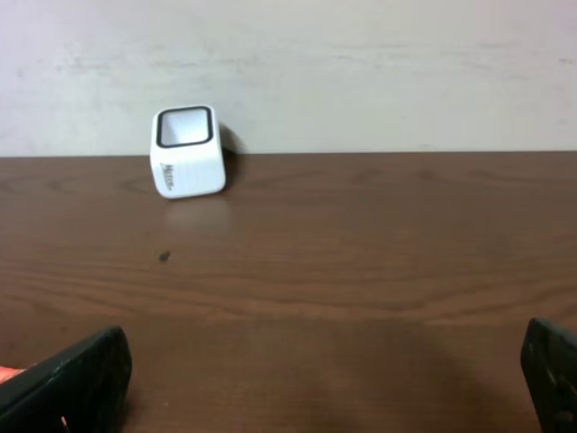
[request] What distance separates point 402,148 from point 129,242? (in cm)
[reply] 39.1
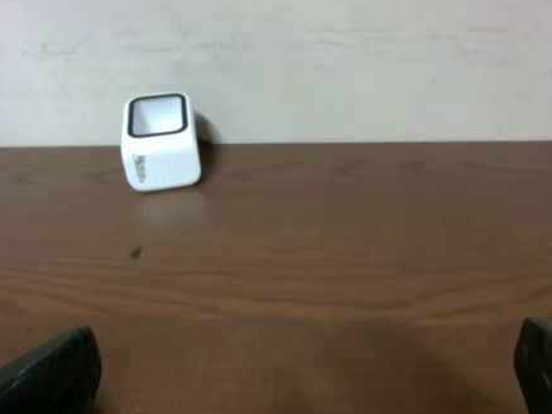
[request] What distance separates point 523,117 from point 142,82? (in cm)
[reply] 52.4
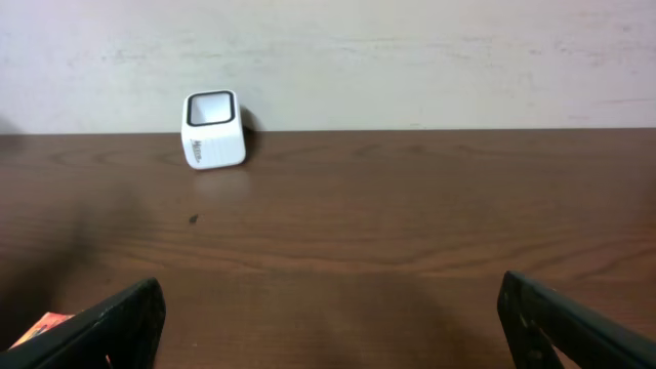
[request] What distance separates point 403,334 from point 403,298? (in cm)
[reply] 3.4
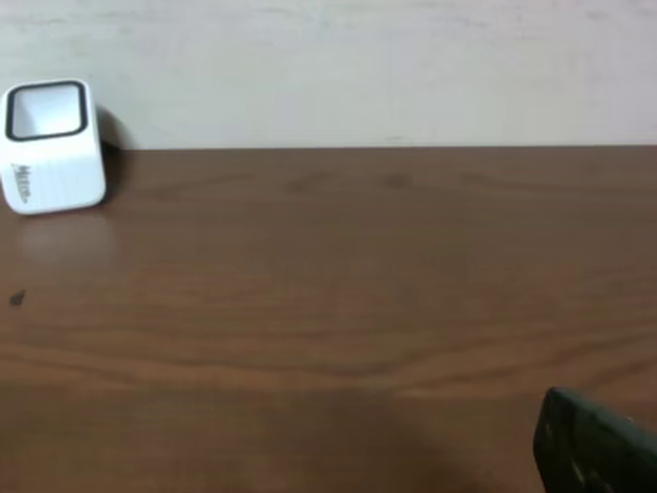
[request] What distance separates point 563,122 from point 497,121? (in cm)
[reply] 6.4
